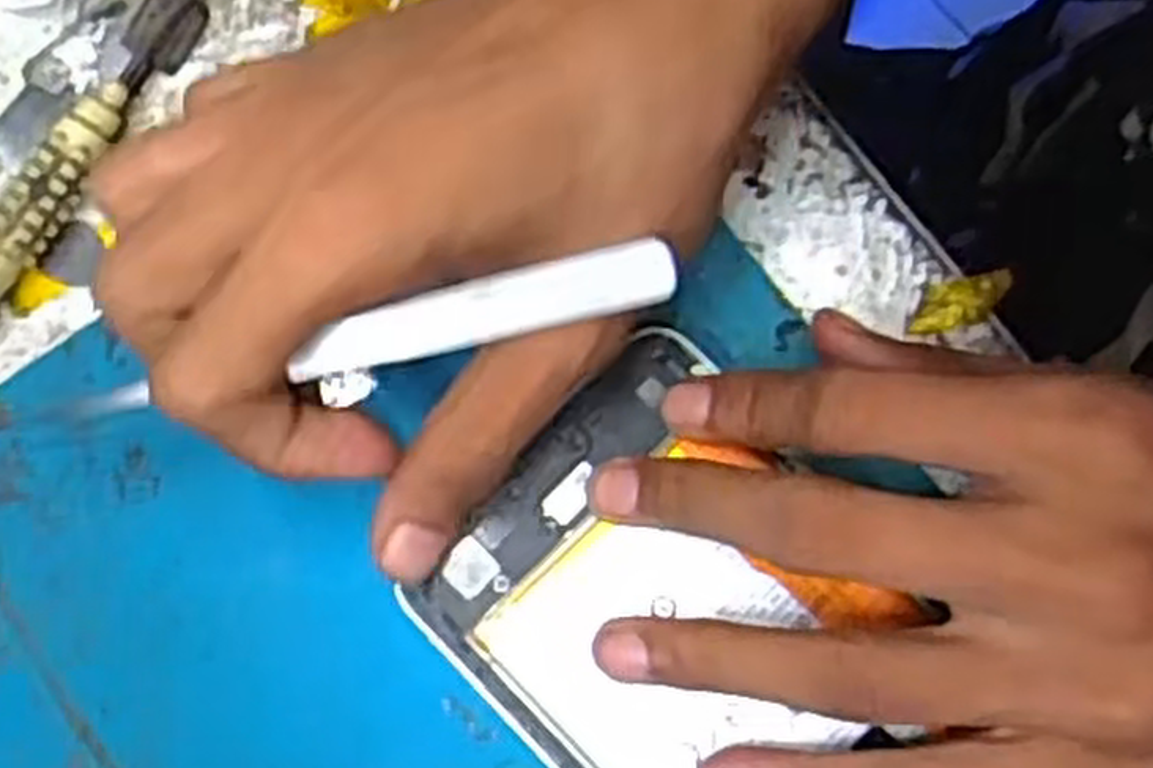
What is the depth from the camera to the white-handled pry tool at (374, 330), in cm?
23.9
